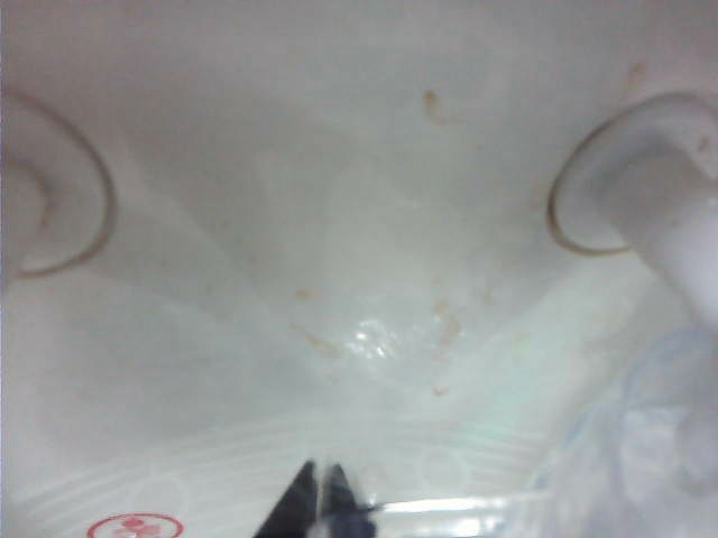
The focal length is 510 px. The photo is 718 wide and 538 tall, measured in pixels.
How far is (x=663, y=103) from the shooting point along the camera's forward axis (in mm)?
80

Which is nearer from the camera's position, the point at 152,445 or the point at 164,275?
the point at 164,275

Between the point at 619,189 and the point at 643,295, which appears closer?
the point at 619,189

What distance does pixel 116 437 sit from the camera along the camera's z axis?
112mm

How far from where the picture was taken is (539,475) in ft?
0.553

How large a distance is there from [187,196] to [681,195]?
0.075 metres

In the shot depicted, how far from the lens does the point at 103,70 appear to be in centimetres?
6.2

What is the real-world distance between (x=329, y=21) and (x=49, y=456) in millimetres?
108

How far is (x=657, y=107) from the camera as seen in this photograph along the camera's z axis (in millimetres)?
80

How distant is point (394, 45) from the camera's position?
2.61 inches

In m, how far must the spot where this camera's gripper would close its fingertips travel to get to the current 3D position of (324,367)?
0.022

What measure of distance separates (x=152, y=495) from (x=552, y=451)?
0.379 feet

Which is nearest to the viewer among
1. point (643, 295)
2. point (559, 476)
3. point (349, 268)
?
point (349, 268)

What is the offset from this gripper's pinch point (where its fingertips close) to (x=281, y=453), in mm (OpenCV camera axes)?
(-13, 8, 34)

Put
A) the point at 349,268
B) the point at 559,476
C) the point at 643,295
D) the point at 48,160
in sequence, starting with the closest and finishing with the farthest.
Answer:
1. the point at 48,160
2. the point at 349,268
3. the point at 643,295
4. the point at 559,476

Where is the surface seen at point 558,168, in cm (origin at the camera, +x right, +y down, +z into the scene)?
(3.1, -1.7, 8.5)

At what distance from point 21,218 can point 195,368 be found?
4.4 cm

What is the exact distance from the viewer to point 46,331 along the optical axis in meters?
0.087

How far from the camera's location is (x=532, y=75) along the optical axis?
0.073m

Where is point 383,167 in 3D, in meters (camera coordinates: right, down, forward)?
(0.002, -0.016, 0.078)

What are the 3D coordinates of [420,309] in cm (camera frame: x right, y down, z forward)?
(1.0, 0.8, 10.2)

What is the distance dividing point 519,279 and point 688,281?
0.032 metres

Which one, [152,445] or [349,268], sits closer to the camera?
[349,268]

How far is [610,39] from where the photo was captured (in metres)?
0.071

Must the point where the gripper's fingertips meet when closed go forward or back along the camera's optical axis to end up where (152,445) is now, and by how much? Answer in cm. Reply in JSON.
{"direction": "forward", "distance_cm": 2.1}

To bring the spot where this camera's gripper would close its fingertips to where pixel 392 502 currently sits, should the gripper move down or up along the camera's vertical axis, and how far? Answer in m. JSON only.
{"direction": "down", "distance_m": 0.036}
